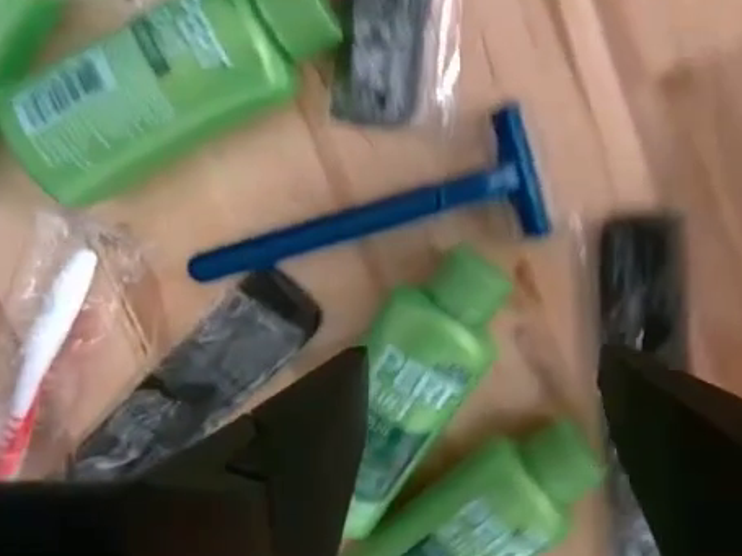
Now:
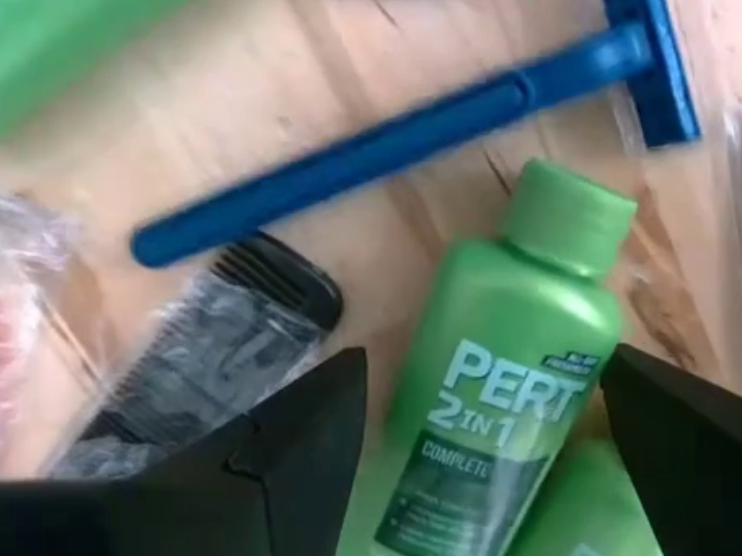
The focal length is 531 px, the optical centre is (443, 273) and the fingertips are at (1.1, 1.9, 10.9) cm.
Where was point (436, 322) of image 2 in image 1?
[377, 336]
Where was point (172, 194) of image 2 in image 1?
[219, 236]
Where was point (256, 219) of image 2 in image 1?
[272, 257]
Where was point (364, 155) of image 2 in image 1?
[343, 226]
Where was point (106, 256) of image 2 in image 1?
[170, 271]
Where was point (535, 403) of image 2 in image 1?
[426, 394]
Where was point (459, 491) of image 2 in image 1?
[374, 448]
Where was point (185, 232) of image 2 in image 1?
[224, 260]
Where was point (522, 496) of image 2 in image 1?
[410, 456]
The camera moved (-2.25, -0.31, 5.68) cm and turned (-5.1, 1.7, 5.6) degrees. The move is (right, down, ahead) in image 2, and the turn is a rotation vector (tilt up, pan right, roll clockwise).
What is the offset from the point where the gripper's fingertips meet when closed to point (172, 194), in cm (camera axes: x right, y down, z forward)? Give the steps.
In image 1: (219, 236)
Lens distortion: small
Without the rotation = (219, 236) rotated by (5.1, -1.7, -5.6) degrees = (193, 211)
Parallax in x = 193 - 172 = 21 px
Pixels from centre = 193 - 443 = -250 px
Depth = (focal length × move right - pixels from centre × move ahead) / parallax = (531 × (-2.25) - (-250) × 5.68) / 21 = (-1194.75 - (-1420)) / 21 = 225.25 / 21 = 10.7 cm
Right of the camera = (x - centre x) × depth / focal length = (172 - 443) × 10.7 / 531 = -5.5 cm
Down from the camera = (y - centre y) × depth / focal length = (194 - 273) × 10.7 / 531 = -1.6 cm
Offset = (right, down, depth) - fingertips = (-5.5, -1.6, 10.7) - (1.1, 1.9, 10.9) = (-6.6, -3.5, -0.2) cm
Between the fingers? no
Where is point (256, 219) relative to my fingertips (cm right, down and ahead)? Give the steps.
In image 1: (272, 257)
Lens distortion: small
Without the rotation = (272, 257) rotated by (5.1, -1.7, -5.6) degrees = (250, 227)
Parallax in y = 227 - 219 = 8 px, too small to triangulate
Depth by eye ≈ 10.2 cm
Right of the camera = (x - centre x) × depth / focal length = (256 - 443) × 10.2 / 531 = -3.6 cm
Down from the camera = (y - centre y) × depth / focal length = (219 - 273) × 10.2 / 531 = -1.0 cm
Offset = (right, down, depth) - fingertips = (-3.6, -1.0, 10.2) - (1.1, 1.9, 10.9) = (-4.7, -2.9, -0.7) cm
Between the fingers? no
